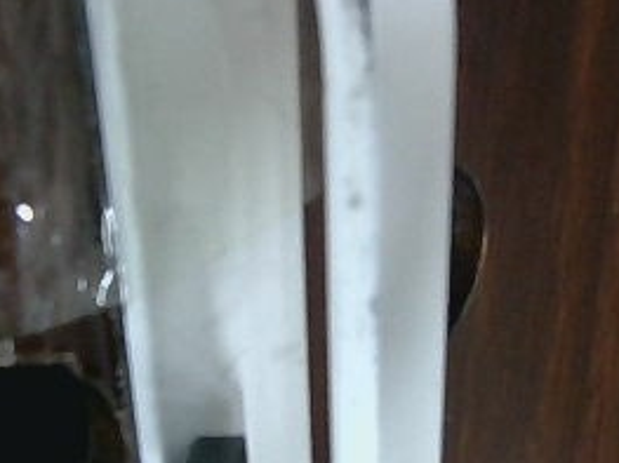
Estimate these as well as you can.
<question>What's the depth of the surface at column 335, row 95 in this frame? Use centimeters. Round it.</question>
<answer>10 cm</answer>
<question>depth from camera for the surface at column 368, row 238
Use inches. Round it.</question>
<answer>4 in</answer>
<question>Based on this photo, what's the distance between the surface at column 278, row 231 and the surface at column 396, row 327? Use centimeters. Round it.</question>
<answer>3 cm</answer>
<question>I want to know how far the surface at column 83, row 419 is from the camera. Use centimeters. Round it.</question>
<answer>14 cm</answer>
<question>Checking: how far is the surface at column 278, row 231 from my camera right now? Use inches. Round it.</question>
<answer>6 in</answer>
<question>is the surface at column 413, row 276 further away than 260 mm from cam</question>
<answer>no</answer>
